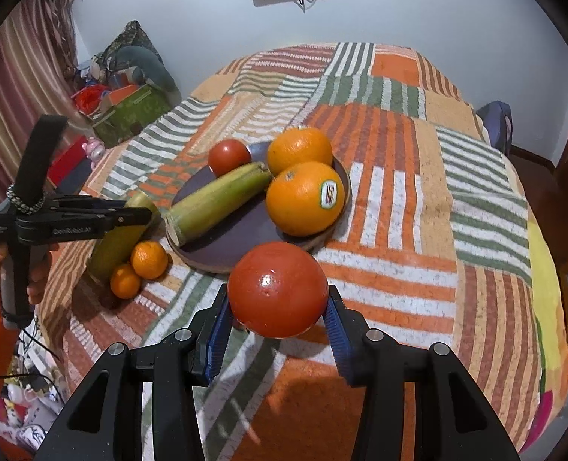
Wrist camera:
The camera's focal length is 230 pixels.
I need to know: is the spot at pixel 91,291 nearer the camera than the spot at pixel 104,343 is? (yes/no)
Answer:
No
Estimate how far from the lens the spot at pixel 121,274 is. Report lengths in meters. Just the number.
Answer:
0.176
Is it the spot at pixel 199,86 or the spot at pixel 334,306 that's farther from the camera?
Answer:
spot at pixel 199,86
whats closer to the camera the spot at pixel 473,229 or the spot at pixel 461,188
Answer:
spot at pixel 473,229
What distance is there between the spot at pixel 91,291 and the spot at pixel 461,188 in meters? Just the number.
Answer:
0.434
